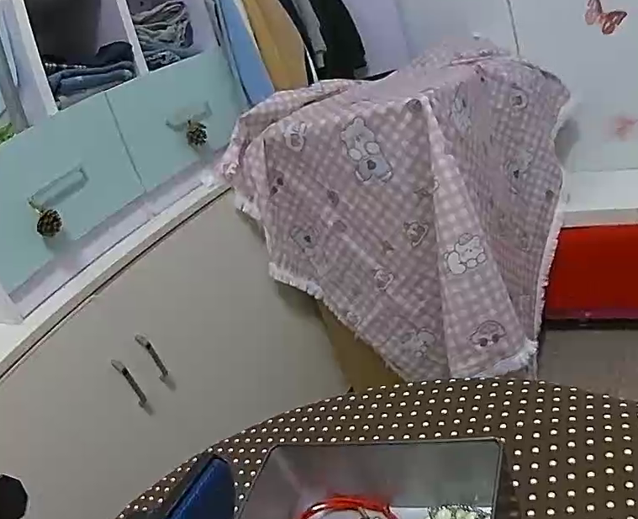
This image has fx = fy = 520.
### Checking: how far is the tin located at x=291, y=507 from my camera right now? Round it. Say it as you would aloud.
thirty centimetres

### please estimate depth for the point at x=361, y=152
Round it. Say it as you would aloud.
ninety-nine centimetres

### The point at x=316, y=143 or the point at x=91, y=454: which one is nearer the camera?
the point at x=91, y=454

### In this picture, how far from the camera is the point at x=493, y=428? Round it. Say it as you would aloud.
thirty-three centimetres

